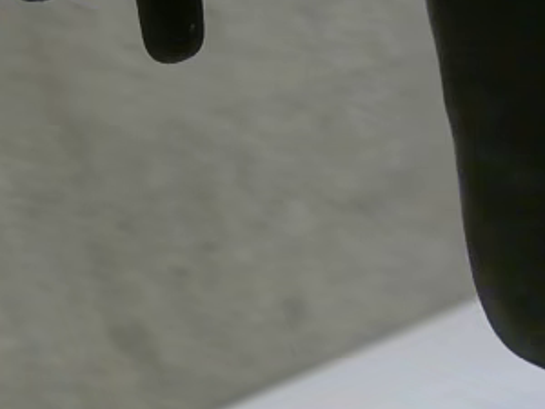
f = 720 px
Judging by eye, the point at (x=255, y=331) is 75.7 cm from the camera.
The camera is separated from the point at (x=327, y=111) by 80.3 cm.
The point at (x=135, y=279) sits 69.1 cm from the camera.
